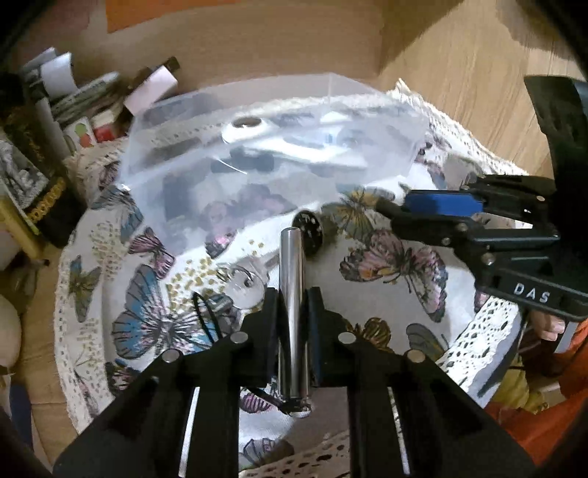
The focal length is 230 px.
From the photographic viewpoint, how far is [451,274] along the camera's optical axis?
149mm

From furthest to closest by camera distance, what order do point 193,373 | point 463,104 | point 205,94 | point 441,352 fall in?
point 463,104
point 205,94
point 441,352
point 193,373

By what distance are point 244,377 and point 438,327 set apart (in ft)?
0.427

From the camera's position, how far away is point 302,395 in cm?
8.8

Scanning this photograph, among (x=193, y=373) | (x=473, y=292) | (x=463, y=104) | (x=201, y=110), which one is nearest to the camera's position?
(x=193, y=373)

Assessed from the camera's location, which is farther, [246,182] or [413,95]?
[413,95]

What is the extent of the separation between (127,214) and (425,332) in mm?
261

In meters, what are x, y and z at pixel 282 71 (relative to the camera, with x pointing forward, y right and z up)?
(0.327, -0.021, 0.298)

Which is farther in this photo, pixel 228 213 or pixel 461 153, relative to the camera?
pixel 461 153

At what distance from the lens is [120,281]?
0.131m

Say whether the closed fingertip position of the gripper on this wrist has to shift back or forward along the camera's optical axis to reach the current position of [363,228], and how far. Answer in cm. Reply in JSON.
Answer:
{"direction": "forward", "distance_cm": 4.4}

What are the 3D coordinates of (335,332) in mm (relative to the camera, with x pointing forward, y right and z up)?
(83, 17, -38)

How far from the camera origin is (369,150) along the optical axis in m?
0.170

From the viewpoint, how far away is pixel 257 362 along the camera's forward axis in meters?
0.070

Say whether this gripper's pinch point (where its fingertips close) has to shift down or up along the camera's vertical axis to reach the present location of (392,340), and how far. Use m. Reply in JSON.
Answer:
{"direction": "down", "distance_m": 0.029}

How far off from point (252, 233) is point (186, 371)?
0.114 m

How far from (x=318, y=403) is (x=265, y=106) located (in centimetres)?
35.9

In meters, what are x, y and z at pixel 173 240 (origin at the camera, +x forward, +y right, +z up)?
(0.139, -0.082, -0.002)

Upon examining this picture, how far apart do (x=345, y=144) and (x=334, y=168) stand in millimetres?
21

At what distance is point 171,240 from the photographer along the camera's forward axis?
0.451 feet

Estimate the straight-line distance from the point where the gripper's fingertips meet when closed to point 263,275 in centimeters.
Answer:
2.6

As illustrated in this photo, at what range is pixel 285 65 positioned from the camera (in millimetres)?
319

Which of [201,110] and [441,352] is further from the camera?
[201,110]

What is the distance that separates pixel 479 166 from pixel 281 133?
0.312 m

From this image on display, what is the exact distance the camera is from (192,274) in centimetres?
14.1

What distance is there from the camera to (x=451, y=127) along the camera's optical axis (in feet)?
1.004

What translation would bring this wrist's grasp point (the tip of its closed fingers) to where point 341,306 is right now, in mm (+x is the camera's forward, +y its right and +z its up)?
(5, 31, -9)
